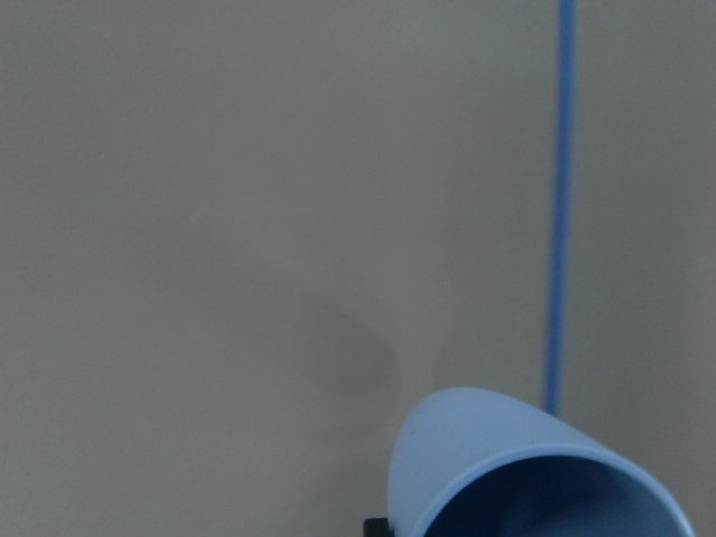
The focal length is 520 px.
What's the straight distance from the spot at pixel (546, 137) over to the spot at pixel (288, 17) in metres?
0.157 m or so.

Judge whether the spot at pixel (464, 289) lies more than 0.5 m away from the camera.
Nope.

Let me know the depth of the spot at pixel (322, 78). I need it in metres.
Approximately 0.266 m.

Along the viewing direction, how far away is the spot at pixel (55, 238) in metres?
Around 0.239 m.

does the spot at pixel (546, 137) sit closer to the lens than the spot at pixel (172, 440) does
Nope.

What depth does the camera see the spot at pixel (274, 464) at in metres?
Maybe 0.271 m.

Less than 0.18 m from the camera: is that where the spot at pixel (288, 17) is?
Nope.

